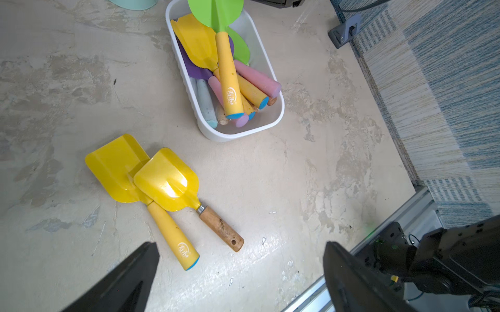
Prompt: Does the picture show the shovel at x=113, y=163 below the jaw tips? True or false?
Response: False

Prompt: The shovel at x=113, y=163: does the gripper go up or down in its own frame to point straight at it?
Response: Down

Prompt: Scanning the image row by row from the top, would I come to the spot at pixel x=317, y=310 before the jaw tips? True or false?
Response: False

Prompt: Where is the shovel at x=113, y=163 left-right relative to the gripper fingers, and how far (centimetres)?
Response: Left by 17.6 cm

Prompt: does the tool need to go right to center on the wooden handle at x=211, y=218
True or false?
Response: False

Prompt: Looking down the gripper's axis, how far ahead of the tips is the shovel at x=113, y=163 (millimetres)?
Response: 146 mm

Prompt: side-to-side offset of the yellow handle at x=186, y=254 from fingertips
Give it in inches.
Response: Left by 3.0 in

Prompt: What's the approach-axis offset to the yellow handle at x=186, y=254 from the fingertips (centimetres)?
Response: 9.2 cm

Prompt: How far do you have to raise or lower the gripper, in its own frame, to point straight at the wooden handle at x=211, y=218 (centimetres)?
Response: Down by 12.1 cm

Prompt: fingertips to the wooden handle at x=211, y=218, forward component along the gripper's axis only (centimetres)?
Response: 13.5 cm

